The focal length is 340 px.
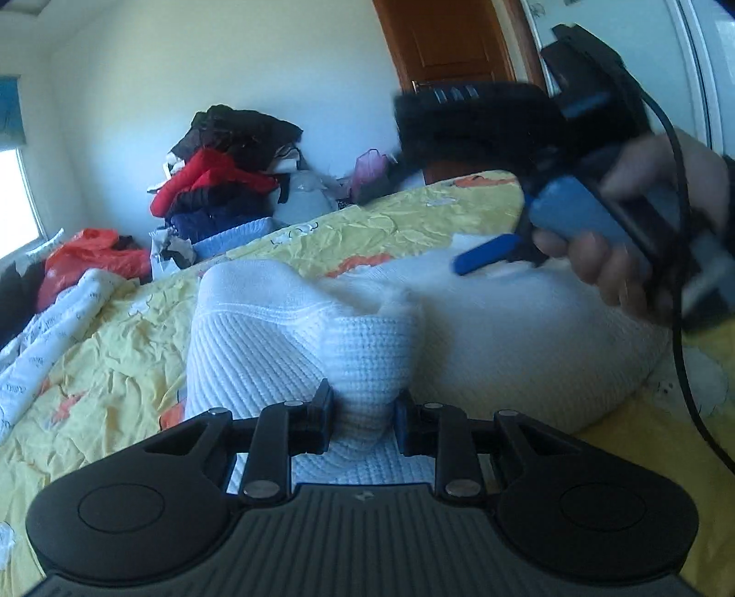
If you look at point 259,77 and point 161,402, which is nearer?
point 161,402

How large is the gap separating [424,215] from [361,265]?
18.1 cm

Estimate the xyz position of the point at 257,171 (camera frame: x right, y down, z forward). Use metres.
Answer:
(-0.596, -0.744, 1.759)

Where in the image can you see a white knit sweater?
(505, 330)

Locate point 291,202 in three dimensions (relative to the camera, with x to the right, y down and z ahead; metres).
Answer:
(-0.396, -0.567, 1.813)

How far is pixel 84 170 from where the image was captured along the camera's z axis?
6.468ft

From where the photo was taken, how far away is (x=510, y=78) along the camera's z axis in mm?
1998

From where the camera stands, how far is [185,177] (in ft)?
5.000

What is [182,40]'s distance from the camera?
1.655 m

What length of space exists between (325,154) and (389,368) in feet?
7.726

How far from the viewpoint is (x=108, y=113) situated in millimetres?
1801

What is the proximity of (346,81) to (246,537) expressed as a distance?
2498 millimetres

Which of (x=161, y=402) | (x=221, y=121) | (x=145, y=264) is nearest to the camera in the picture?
(x=161, y=402)

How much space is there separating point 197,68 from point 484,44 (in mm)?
2073

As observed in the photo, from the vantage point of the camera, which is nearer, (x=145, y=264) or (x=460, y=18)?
(x=145, y=264)

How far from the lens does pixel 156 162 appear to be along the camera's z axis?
2.053 meters

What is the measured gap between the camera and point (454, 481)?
0.063m

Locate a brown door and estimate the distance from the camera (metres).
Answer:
(449, 46), 1.891 metres

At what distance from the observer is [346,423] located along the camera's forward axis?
0.118 m

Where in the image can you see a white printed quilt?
[60, 330]

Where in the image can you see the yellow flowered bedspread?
(101, 357)
